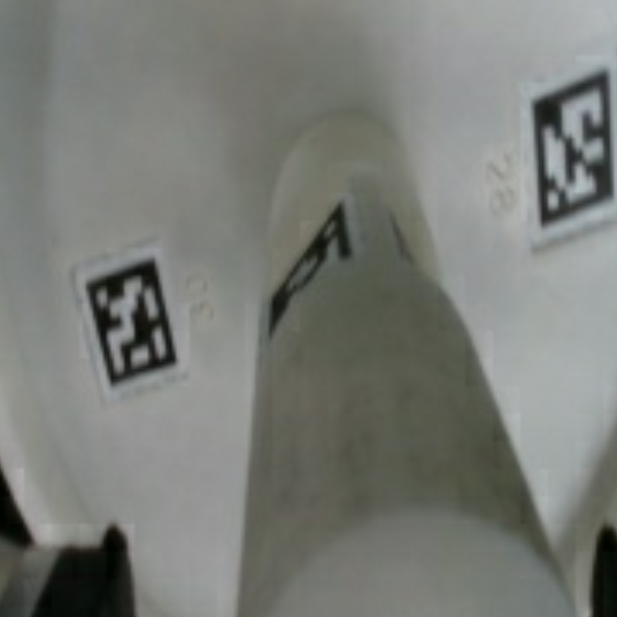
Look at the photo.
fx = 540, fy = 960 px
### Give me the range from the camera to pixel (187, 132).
147 mm

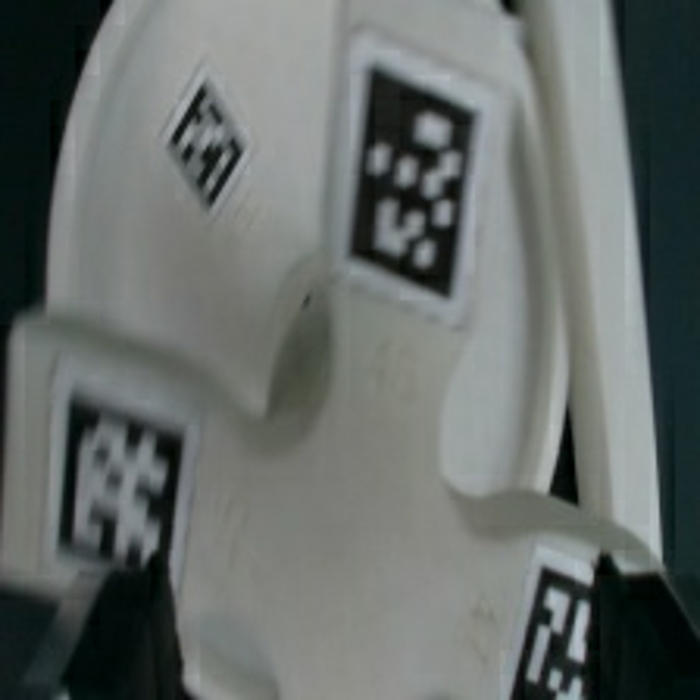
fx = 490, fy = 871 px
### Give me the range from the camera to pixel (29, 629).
220 mm

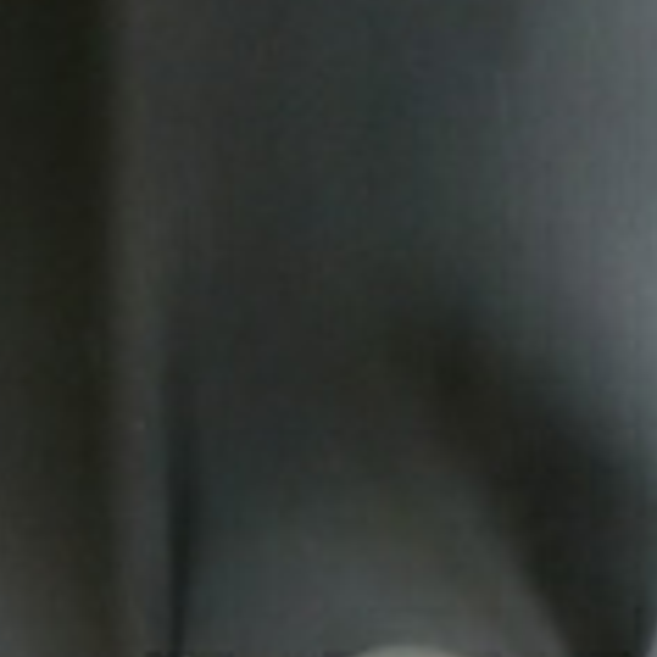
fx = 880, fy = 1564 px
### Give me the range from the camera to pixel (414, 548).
125 mm

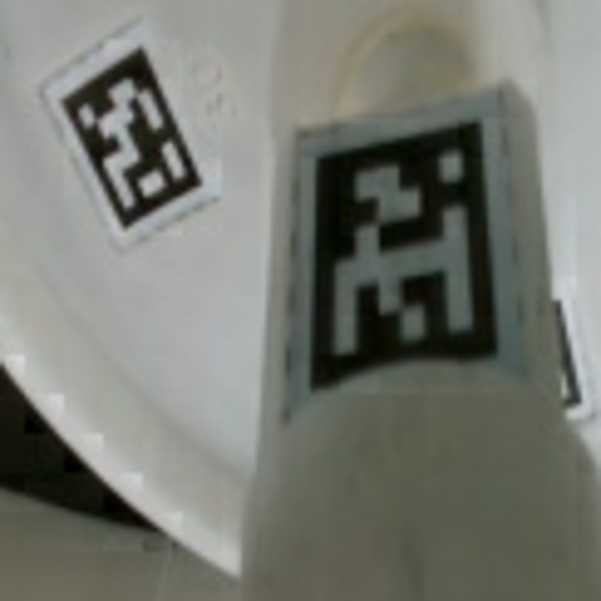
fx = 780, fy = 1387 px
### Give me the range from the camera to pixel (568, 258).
163 mm

